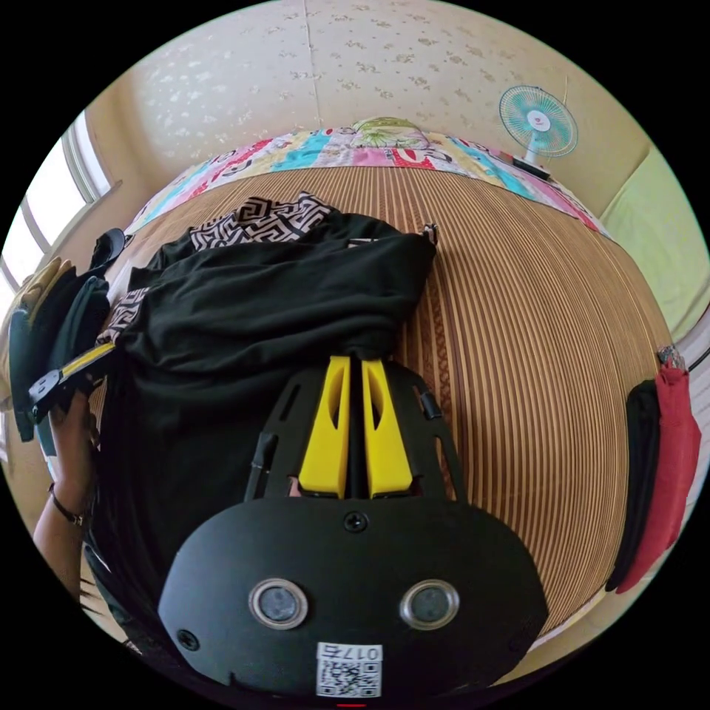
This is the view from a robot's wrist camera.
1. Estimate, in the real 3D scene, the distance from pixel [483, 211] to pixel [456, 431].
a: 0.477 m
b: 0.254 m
a: 0.477 m
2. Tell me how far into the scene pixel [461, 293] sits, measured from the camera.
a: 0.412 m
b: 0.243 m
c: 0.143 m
b: 0.243 m
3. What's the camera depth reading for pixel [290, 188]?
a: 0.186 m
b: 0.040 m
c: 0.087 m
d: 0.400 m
d: 0.400 m
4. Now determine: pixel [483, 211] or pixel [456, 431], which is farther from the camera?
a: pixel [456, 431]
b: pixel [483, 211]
b: pixel [483, 211]
